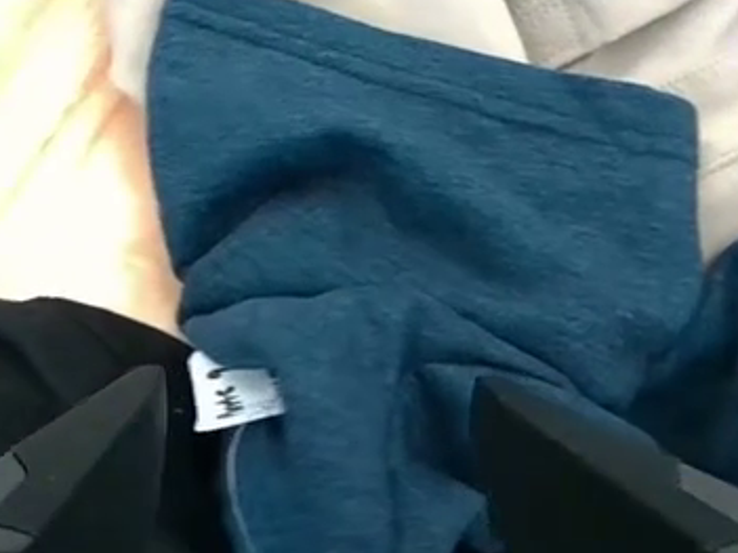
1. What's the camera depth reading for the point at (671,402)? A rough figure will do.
around 8 inches
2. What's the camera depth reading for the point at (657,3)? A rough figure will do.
around 9 inches
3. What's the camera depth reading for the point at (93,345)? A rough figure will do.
around 7 inches
